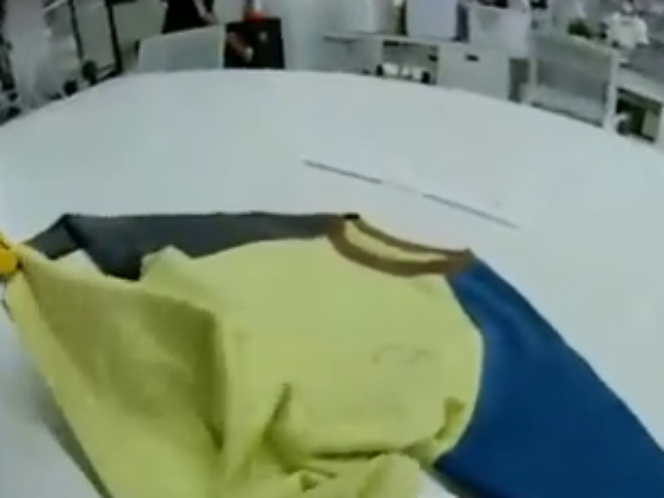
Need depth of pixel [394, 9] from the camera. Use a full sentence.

The estimated depth of pixel [394, 9] from the camera is 258 centimetres.

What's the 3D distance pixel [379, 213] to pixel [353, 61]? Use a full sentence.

Pixel [353, 61] lies at a distance from pixel [379, 213] of about 295 centimetres.

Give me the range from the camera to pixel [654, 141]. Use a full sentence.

Along the camera's viewing axis, pixel [654, 141] is 182 centimetres out.

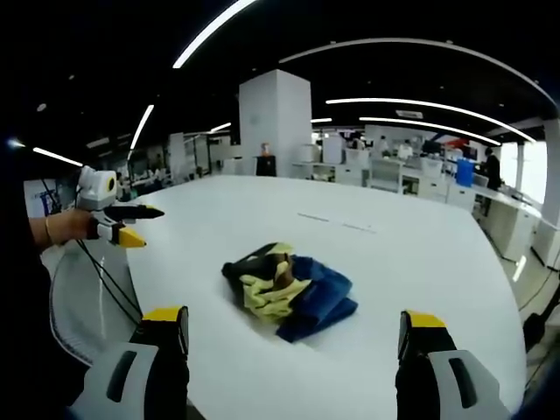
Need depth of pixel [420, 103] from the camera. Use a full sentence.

The estimated depth of pixel [420, 103] from the camera is 321 centimetres.

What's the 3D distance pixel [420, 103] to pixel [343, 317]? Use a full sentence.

Pixel [343, 317] lies at a distance from pixel [420, 103] of about 563 centimetres.

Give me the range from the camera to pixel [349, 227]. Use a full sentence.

Along the camera's viewing axis, pixel [349, 227] is 55 centimetres out.

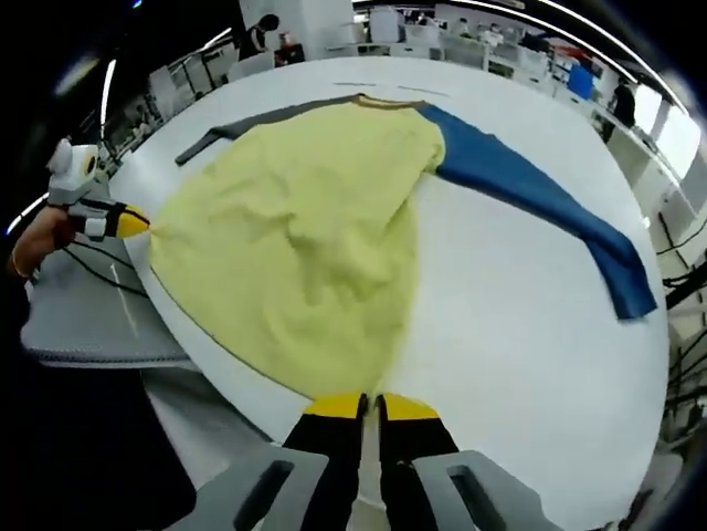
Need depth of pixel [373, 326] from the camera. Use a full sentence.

The estimated depth of pixel [373, 326] from the camera is 14 centimetres.

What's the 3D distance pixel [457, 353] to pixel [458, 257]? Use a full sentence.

Pixel [458, 257] lies at a distance from pixel [457, 353] of about 7 centimetres.

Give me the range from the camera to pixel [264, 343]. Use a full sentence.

Along the camera's viewing axis, pixel [264, 343] is 15 centimetres out.

